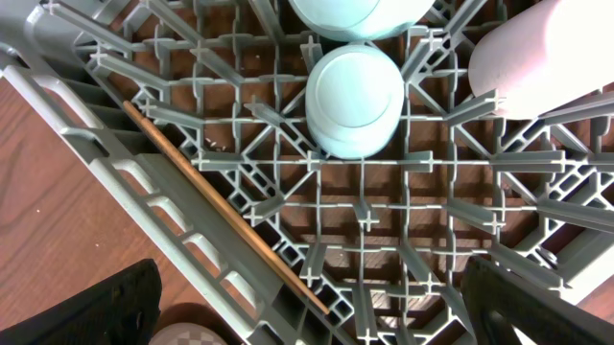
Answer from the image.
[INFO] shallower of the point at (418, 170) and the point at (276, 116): point at (418, 170)
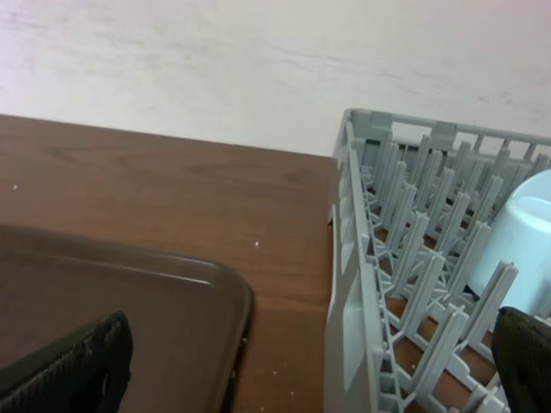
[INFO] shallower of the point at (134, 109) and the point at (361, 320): point at (361, 320)
